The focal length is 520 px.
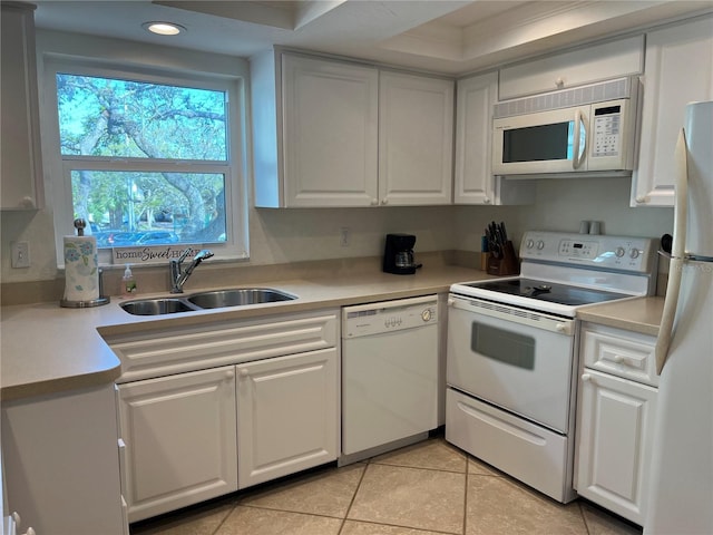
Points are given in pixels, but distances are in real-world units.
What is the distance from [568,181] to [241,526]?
2.42m

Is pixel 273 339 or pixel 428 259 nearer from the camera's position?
pixel 273 339

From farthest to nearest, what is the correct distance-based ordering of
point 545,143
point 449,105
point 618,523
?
1. point 449,105
2. point 545,143
3. point 618,523

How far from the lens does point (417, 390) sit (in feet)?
9.27

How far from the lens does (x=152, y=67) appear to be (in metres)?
2.59

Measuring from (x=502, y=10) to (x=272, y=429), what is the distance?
91.3 inches

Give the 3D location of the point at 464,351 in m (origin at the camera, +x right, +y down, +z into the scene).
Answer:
(0.57, 0.45, 2.78)

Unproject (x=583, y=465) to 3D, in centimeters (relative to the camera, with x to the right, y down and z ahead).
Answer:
(99, 86, 227)

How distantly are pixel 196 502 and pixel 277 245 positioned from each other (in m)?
1.38

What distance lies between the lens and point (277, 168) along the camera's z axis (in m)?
2.64

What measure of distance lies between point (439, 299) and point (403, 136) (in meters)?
0.97

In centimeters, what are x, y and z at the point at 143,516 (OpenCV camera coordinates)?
(-87, 101, 212)

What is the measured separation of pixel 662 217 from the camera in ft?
8.29

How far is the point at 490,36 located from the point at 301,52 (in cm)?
99

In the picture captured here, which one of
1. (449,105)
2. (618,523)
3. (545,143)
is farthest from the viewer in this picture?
(449,105)

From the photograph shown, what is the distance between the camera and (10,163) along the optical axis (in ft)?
6.64

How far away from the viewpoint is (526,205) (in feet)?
10.5

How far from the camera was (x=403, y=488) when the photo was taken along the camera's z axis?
8.20ft

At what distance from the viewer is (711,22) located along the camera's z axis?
206cm

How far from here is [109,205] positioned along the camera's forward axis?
102 inches

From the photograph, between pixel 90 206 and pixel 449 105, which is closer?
pixel 90 206

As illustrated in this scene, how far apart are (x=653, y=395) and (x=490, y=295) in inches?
32.6
